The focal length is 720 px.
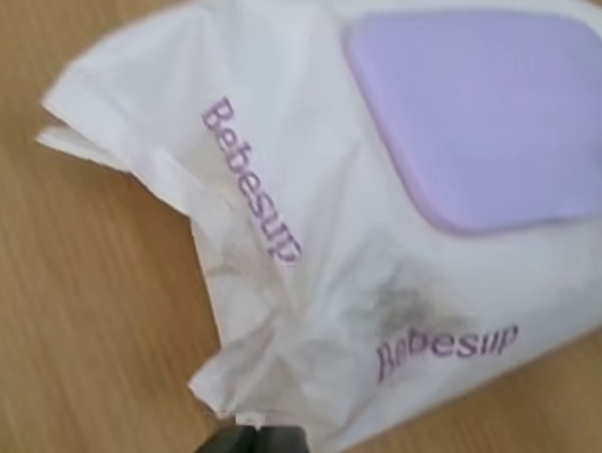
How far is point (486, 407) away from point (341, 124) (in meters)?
0.129

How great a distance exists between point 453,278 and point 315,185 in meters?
0.041

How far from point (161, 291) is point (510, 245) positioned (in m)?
0.103

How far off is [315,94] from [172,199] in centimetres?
4.6

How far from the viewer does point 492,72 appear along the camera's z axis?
198 mm

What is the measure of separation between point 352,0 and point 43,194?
4.13 inches

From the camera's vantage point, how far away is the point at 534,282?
0.188 meters

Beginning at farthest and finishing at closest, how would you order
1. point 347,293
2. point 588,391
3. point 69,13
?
point 588,391
point 69,13
point 347,293

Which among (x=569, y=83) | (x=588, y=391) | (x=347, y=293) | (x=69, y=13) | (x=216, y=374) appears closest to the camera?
(x=347, y=293)

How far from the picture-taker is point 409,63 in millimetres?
186

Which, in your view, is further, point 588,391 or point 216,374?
point 588,391

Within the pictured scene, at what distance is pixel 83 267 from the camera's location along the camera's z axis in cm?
21.0

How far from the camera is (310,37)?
184 mm

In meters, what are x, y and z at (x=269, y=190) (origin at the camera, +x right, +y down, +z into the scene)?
(-0.007, -0.008, 0.169)

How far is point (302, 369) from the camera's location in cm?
16.4

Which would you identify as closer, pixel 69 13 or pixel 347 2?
pixel 347 2

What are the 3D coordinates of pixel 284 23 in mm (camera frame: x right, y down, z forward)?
(-4, -52, 186)

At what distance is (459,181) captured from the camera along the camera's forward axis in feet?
0.579

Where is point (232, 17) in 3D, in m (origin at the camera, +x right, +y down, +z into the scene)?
(-0.017, -0.053, 0.186)

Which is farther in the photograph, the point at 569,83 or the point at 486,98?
the point at 569,83

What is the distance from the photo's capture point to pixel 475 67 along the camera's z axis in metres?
0.196

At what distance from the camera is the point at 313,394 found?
0.168 metres

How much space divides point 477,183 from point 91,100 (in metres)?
0.099
